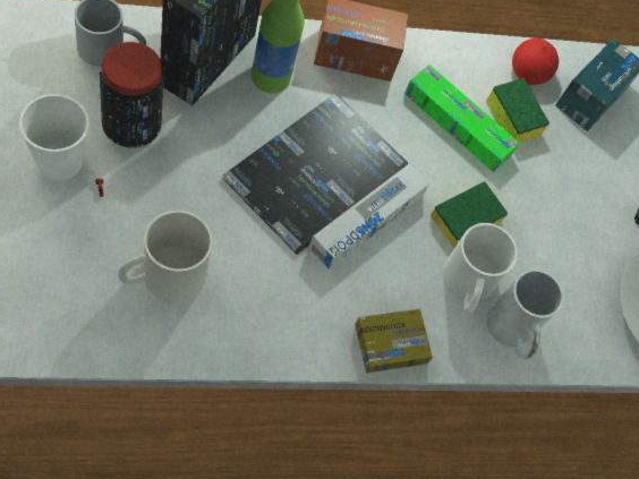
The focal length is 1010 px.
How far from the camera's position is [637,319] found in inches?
56.44

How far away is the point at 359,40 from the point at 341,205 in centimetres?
24.8

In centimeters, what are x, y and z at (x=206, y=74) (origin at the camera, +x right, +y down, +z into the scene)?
(-16.1, -23.6, 144.9)

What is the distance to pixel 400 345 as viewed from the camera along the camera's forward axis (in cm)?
133.8

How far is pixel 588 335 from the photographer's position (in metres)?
1.423

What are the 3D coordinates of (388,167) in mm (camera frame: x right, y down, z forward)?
(100, -106, 1477)

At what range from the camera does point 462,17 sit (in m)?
2.550

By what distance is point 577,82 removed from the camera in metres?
1.525

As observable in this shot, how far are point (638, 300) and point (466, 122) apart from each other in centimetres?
36.2

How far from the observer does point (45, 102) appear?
1.335m

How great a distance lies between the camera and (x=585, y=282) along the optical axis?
1460 millimetres

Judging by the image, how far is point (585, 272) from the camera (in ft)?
4.815

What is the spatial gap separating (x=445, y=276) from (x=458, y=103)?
27.7 cm

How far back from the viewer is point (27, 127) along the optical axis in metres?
1.334

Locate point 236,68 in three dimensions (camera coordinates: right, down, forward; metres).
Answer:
(-0.125, -0.257, 1.519)

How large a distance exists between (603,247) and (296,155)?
0.475 meters
